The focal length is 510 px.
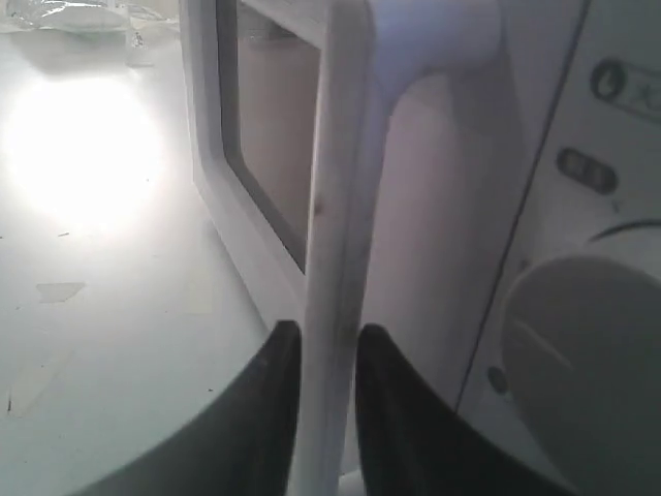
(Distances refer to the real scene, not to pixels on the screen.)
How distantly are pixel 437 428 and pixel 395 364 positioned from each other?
0.067ft

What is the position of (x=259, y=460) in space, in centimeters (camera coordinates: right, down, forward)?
(-0.9, 3.1, 6.7)

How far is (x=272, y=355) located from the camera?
9.7 centimetres

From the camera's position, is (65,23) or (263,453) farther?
(65,23)

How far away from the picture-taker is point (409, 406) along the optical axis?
82mm

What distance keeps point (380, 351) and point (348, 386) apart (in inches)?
1.24

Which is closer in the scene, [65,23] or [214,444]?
[214,444]

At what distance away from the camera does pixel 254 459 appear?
6.6cm

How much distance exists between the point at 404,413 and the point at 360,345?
0.03m

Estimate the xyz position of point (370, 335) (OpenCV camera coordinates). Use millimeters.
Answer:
(9, 24, 108)

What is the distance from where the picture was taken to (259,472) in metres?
0.07

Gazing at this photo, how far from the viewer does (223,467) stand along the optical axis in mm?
63

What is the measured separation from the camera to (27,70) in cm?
71.0

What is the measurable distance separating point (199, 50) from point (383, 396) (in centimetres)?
31.0

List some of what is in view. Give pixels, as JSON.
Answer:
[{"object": "door handle", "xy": [337, 207]}]

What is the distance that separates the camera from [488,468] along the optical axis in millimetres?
66

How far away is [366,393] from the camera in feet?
0.32
